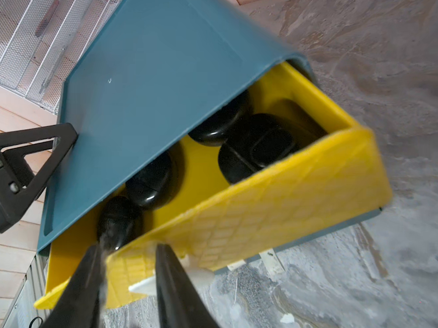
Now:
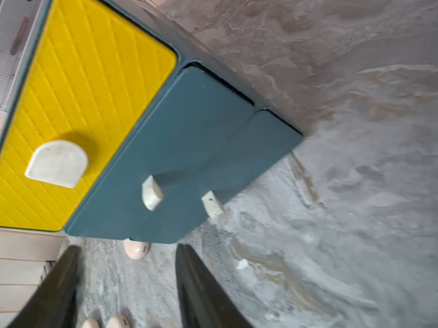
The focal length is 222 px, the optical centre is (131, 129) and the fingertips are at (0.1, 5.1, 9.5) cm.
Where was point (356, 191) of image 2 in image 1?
[435, 280]
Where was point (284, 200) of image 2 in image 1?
[344, 266]
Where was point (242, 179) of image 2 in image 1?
[302, 237]
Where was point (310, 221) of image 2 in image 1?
[376, 297]
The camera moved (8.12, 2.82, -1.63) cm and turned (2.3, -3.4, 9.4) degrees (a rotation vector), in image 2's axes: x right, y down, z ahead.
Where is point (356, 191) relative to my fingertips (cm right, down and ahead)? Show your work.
Match in image 1: (435, 280)
Lens distortion: small
Corrected for the turn = (435, 280) rotated by (-2.3, 3.4, -9.4) degrees = (510, 249)
Parallax in x = 510 - 356 = 154 px
Pixels from centre = 510 - 131 = 379 px
Depth = (focal length × move right - pixels from centre × move ahead) / parallax = (222 × 8.12 - 379 × (-1.63)) / 154 = (1802.64 - (-617.77)) / 154 = 2420.41 / 154 = 15.7 cm
Right of the camera ≈ 16.0 cm
Down from the camera ≈ 4.1 cm
From the fingertips = (right, down, depth) - fingertips = (16.0, 4.1, 15.7) - (0.1, 5.1, 9.5) = (15.9, -1.0, 6.2) cm
Between the fingers? no
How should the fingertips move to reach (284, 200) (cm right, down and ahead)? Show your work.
Match in image 1: (344, 266)
Lens distortion: small
Corrected for the turn = (344, 266) rotated by (-2.3, 3.4, -9.4) degrees = (399, 247)
Parallax in x = 399 - 284 = 115 px
Pixels from centre = 399 - 131 = 268 px
Depth = (focal length × move right - pixels from centre × move ahead) / parallax = (222 × 8.12 - 268 × (-1.63)) / 115 = (1802.64 - (-436.84)) / 115 = 2239.48 / 115 = 19.5 cm
Right of the camera ≈ 13.5 cm
Down from the camera ≈ 5.9 cm
From the fingertips = (right, down, depth) - fingertips = (13.5, 5.9, 19.5) - (0.1, 5.1, 9.5) = (13.4, 0.8, 10.0) cm
Between the fingers? no
